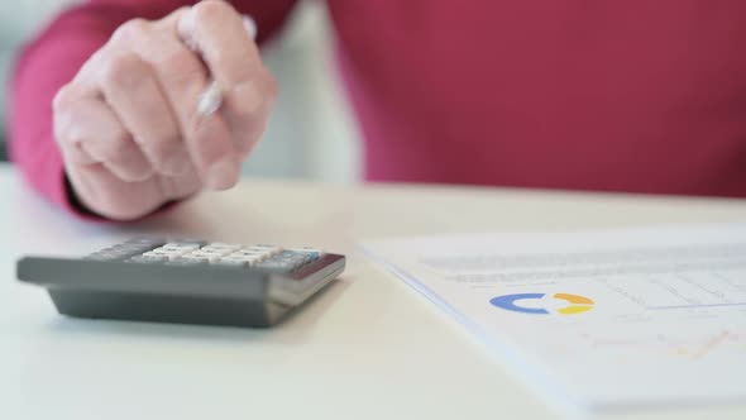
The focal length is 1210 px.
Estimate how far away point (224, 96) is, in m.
0.725
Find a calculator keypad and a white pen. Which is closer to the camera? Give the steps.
Calculator keypad: pixel (211, 254), depth ≈ 63.0 cm
White pen: pixel (214, 86), depth ≈ 72.1 cm
Compare the depths: 63.0 < 72.1
Closer to the camera: calculator keypad
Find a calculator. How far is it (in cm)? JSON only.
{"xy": [183, 281], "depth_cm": 56.4}
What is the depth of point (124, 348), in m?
0.571
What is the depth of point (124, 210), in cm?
81.9
